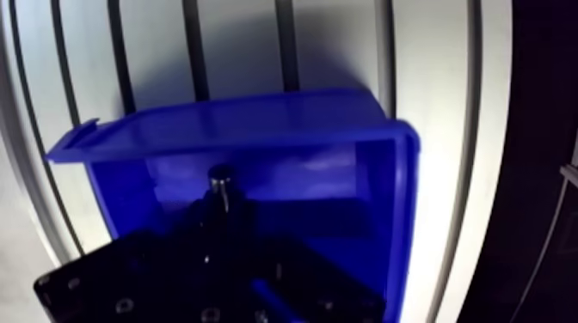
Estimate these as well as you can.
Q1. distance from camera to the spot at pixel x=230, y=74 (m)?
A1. Around 0.169 meters.

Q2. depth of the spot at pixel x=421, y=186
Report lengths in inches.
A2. Approximately 7.2 inches.

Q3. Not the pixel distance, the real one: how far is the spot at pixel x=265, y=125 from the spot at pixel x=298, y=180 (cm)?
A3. Roughly 8.1 centimeters.

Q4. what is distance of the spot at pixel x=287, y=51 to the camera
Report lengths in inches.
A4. It's 6.5 inches away.

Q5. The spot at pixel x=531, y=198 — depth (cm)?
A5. 116.4 centimeters.

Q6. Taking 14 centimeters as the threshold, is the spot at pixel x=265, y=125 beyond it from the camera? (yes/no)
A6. No.

